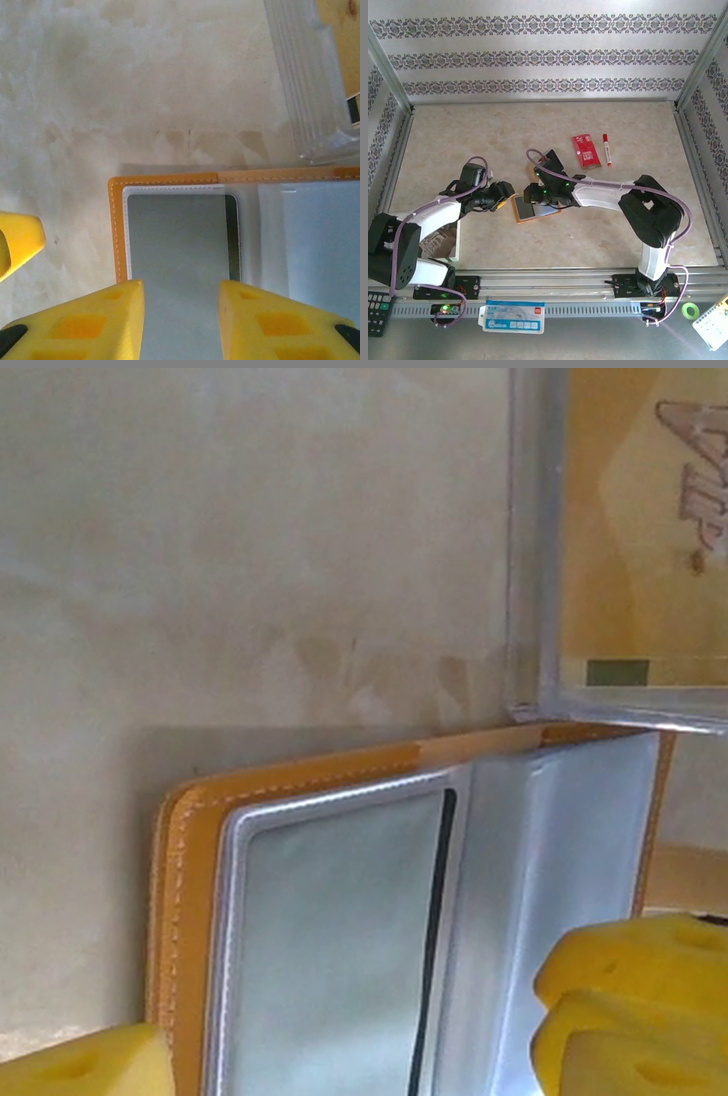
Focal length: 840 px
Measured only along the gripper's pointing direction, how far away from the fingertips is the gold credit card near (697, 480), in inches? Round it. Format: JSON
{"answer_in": 4}

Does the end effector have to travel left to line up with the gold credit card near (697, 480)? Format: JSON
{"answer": false}

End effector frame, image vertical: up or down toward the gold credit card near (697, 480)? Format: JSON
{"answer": "up"}

